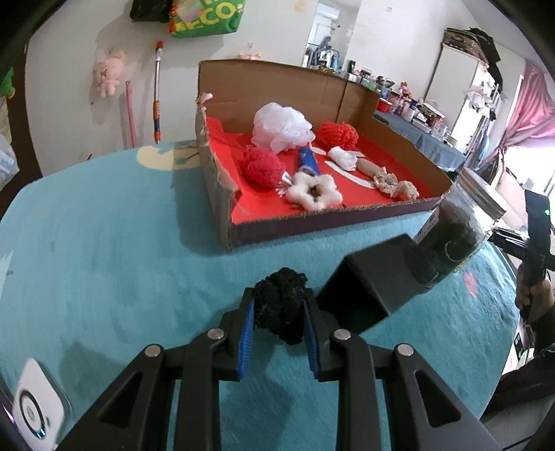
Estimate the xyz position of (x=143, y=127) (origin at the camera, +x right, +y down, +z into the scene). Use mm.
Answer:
(-753, -631, 891)

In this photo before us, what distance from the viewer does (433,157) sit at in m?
0.96

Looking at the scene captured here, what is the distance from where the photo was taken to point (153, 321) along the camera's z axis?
0.408 ft

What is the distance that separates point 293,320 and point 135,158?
32.0 centimetres

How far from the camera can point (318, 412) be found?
10.3cm

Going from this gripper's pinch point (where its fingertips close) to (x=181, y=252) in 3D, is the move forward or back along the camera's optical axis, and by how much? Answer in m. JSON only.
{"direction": "forward", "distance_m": 0.037}

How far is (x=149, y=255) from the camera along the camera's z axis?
158 millimetres

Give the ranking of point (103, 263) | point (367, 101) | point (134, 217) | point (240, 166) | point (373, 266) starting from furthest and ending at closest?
point (367, 101) → point (240, 166) → point (134, 217) → point (103, 263) → point (373, 266)

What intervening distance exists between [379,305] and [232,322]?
0.232 ft

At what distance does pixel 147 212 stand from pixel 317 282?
180 millimetres

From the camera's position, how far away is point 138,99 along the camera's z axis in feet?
2.48

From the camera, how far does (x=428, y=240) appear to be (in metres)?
0.16

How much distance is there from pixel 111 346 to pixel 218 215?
13.2 centimetres

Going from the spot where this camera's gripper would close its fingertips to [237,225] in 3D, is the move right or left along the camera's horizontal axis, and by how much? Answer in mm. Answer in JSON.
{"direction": "left", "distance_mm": 28}

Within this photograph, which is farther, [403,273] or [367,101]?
[367,101]

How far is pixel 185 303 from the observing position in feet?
0.46

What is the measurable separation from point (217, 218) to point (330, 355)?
0.13 m

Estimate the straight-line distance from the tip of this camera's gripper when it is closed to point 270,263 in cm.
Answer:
5.0

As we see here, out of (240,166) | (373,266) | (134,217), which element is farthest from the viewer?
(240,166)

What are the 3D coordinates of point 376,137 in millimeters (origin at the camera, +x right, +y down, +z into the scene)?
(212, -223, 384)

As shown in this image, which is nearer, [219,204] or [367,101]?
[219,204]

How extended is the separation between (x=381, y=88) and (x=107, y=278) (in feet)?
5.41

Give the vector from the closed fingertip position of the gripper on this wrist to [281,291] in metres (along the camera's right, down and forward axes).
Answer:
(0.002, -0.008, -0.021)

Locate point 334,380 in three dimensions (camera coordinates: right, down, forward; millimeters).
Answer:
(21, 53, 66)

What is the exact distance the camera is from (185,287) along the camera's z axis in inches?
5.82

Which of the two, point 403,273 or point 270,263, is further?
point 270,263

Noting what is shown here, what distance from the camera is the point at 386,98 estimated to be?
1012 mm
